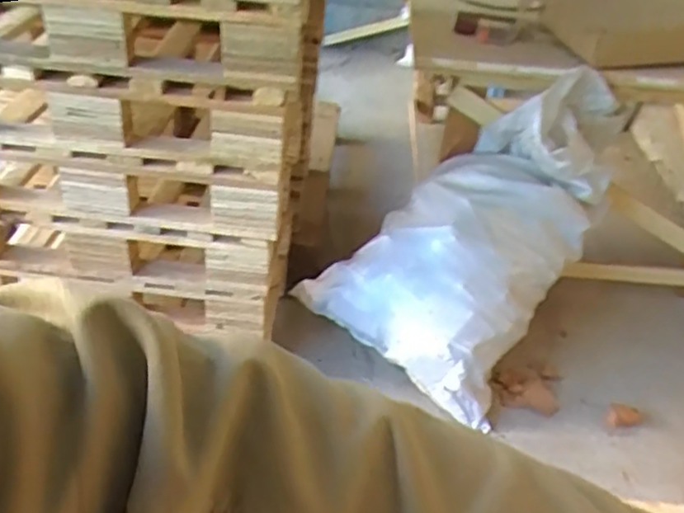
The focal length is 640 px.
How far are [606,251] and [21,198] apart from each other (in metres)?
1.413

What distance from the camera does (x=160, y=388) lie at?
0.701ft

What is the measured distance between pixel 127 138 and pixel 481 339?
805 mm

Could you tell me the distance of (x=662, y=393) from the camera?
1.468m

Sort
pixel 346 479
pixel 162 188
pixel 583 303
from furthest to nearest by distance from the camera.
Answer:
pixel 583 303 > pixel 162 188 > pixel 346 479

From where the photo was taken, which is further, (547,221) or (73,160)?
(547,221)

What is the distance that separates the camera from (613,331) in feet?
5.338

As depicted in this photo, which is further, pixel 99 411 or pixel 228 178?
pixel 228 178

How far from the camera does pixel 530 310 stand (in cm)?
140.9

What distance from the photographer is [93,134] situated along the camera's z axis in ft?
3.595

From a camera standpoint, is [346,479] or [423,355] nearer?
[346,479]

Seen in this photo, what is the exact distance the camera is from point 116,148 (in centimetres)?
114.2

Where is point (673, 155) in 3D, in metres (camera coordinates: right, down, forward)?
(1.267, -0.386, 2.462)

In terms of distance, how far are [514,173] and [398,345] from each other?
480 mm

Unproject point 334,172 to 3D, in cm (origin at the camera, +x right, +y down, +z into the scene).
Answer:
(-2.5, -28.7, 220.8)

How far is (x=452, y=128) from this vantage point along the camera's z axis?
1.606 meters

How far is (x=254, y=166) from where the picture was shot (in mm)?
1191

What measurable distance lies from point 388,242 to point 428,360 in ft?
0.881

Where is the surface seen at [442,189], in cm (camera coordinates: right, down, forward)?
(22.4, -15.0, 143.6)

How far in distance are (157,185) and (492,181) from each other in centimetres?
73.3

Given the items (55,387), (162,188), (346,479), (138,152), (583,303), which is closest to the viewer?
(55,387)

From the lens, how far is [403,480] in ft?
0.784

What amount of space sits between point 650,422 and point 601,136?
25.22 inches
